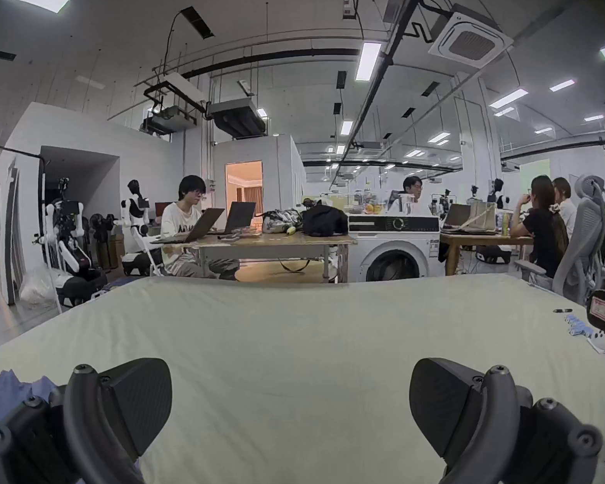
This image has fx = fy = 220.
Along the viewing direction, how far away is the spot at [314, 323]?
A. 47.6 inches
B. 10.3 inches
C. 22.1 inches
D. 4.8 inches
C
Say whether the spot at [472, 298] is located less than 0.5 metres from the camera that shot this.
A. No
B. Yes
A
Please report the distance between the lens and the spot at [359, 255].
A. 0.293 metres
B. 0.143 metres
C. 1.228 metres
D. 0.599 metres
C
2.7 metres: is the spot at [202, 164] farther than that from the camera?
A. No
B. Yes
B
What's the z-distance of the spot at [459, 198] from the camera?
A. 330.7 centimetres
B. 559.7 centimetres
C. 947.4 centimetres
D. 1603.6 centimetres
B
